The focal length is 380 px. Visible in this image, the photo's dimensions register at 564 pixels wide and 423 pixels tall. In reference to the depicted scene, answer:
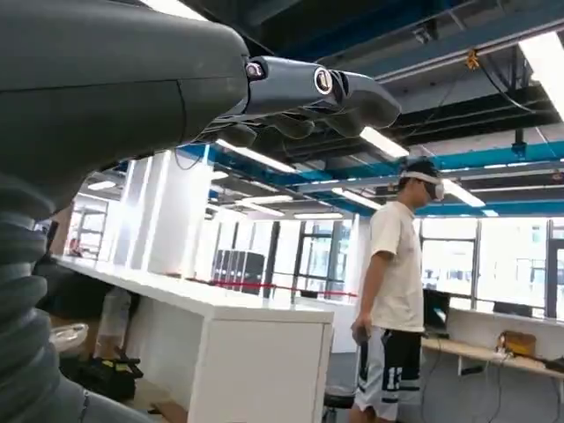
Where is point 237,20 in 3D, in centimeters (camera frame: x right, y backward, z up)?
(-30.6, -265.0, 133.0)

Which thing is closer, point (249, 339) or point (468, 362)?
point (249, 339)

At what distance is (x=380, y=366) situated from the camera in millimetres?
1707

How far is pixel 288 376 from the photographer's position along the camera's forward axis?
1.636 feet

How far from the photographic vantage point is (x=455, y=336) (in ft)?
8.665

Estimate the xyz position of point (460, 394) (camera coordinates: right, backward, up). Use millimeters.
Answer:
(1117, -2285, -1145)

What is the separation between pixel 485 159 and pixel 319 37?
248.3 centimetres

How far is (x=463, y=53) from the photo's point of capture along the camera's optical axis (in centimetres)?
225.1

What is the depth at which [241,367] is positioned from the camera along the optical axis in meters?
0.457

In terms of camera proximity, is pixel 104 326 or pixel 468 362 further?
pixel 468 362

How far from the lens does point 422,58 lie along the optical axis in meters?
2.435

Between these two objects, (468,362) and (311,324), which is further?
(468,362)

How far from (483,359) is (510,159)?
8.308 feet

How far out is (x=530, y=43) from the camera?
2062mm

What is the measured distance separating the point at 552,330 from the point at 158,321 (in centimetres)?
239.7

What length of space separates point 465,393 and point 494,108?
2.304 metres

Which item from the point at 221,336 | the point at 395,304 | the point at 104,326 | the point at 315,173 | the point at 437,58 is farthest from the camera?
the point at 315,173

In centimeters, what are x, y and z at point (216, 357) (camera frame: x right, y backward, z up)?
(-7.5, -43.7, -16.8)

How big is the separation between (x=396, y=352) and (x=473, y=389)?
36.53 inches

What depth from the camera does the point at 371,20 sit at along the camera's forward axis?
90.81 inches

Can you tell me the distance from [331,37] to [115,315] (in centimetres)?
227.0

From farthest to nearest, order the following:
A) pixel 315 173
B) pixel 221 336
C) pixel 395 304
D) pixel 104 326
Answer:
pixel 315 173 → pixel 395 304 → pixel 104 326 → pixel 221 336

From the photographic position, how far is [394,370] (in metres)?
1.733
